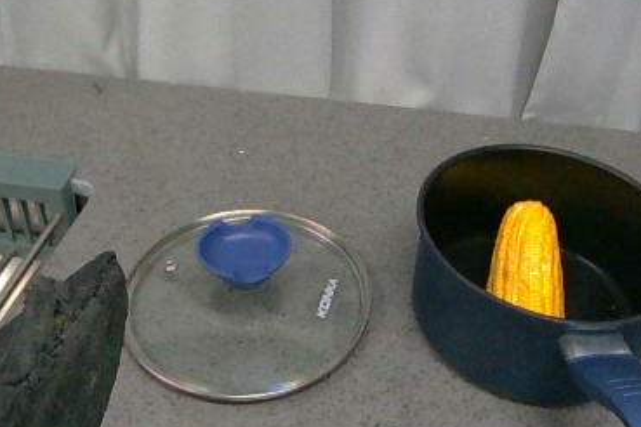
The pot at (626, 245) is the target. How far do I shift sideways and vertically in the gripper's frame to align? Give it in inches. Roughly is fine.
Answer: Right 7 in and down 9 in
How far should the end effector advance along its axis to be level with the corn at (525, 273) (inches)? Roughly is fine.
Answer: About 10 in
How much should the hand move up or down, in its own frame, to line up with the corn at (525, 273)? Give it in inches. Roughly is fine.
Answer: Down 8 in
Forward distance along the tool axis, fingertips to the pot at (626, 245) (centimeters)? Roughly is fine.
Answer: About 31 cm
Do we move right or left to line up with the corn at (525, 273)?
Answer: Right
